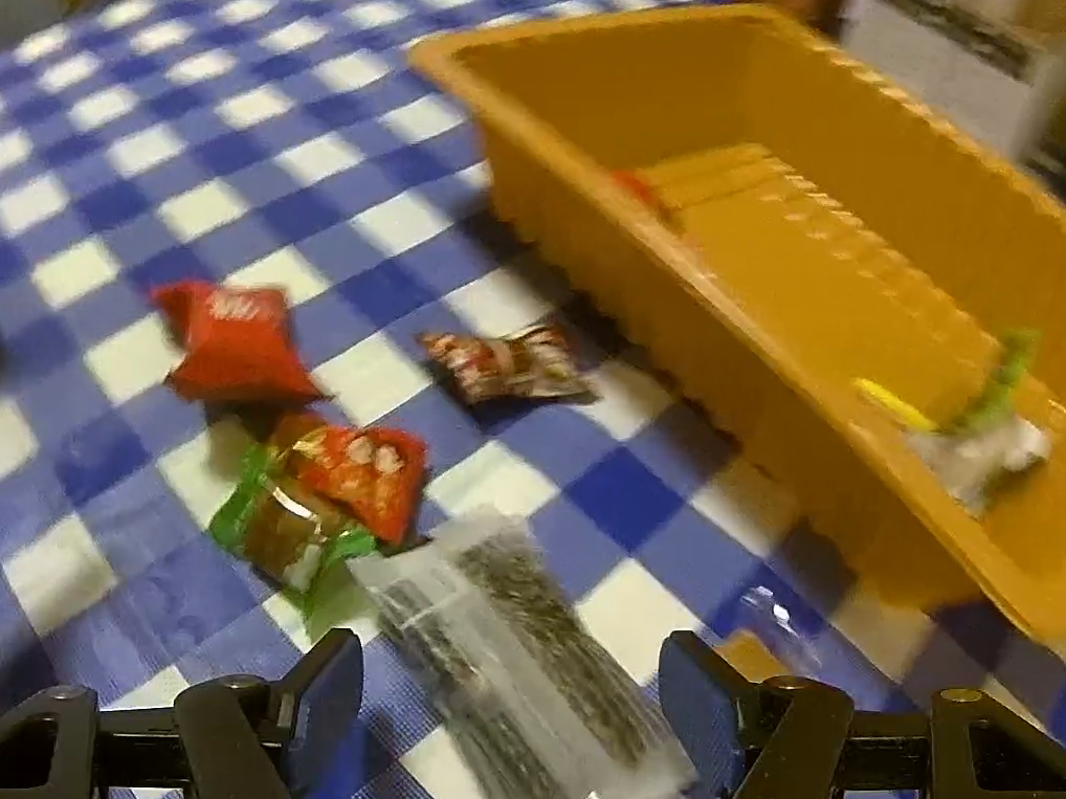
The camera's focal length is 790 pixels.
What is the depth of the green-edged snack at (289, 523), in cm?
20.2
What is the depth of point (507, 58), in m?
0.27
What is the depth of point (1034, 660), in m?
0.21
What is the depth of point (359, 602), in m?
0.20
